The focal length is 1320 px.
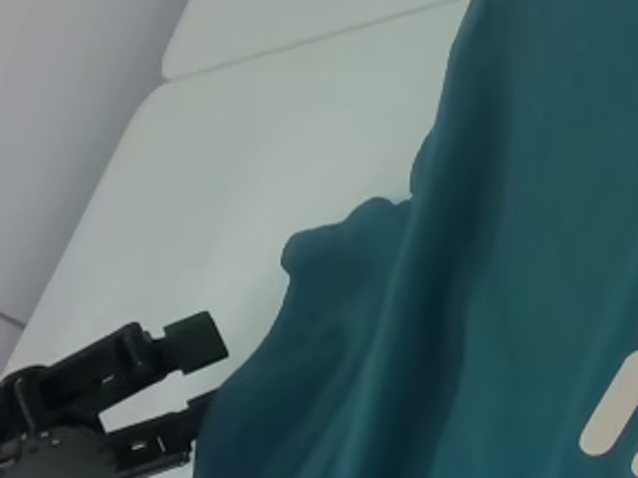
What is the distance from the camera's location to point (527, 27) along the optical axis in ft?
1.760

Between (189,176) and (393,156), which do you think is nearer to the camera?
(393,156)

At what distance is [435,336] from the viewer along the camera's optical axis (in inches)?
18.76

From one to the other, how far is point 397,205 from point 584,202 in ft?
0.332

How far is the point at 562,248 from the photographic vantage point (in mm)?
448

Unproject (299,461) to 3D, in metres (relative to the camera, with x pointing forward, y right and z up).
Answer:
(0.507, -0.008, -0.085)

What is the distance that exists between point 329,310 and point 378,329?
1.82 inches

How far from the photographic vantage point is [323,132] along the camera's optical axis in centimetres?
63.8

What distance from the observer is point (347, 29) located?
26.46 inches

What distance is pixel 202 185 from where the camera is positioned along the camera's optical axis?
0.722m

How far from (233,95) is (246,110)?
0.028 meters

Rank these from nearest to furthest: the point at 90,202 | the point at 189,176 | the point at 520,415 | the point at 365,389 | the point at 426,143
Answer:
the point at 520,415 → the point at 365,389 → the point at 426,143 → the point at 189,176 → the point at 90,202

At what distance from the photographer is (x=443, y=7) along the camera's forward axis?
1.980ft

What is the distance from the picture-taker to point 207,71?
79.8cm

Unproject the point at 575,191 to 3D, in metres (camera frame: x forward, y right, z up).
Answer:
(0.458, 0.089, 0.017)

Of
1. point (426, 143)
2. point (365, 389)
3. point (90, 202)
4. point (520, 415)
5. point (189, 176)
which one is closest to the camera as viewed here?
point (520, 415)

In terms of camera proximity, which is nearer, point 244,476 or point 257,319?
point 244,476

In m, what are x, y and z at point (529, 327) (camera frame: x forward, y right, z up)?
(0.441, 0.071, -0.030)

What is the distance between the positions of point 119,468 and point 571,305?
220 millimetres

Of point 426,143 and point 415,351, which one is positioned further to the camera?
point 426,143

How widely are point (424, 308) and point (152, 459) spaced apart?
147mm

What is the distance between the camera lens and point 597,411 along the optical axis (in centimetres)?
39.7

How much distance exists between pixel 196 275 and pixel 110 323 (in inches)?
3.20
